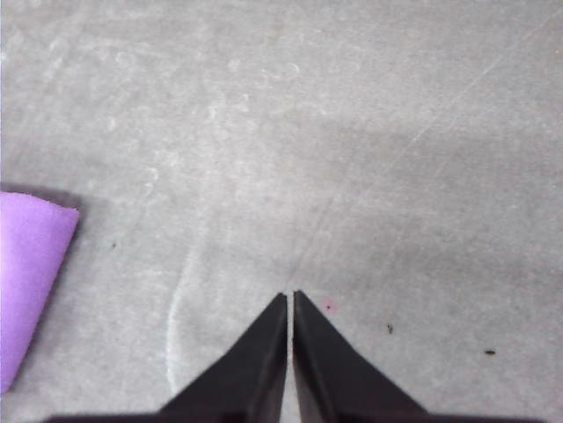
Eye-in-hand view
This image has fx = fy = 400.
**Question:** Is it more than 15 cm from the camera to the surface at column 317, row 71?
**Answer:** Yes

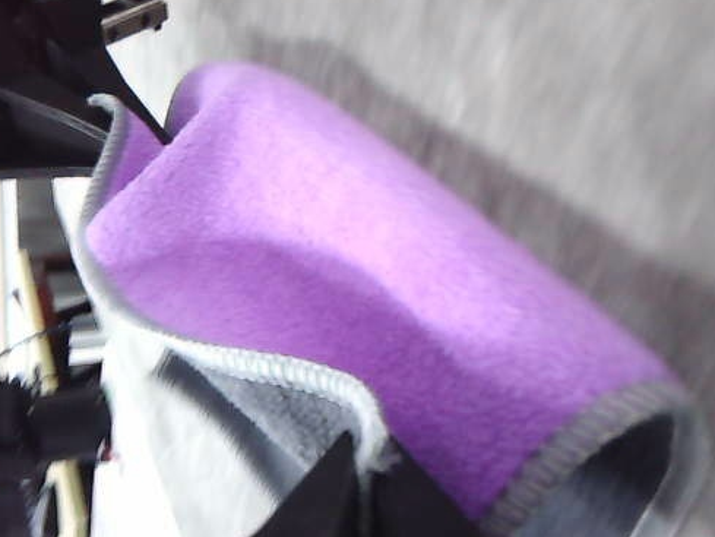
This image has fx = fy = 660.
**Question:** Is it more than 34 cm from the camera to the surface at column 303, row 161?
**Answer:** No

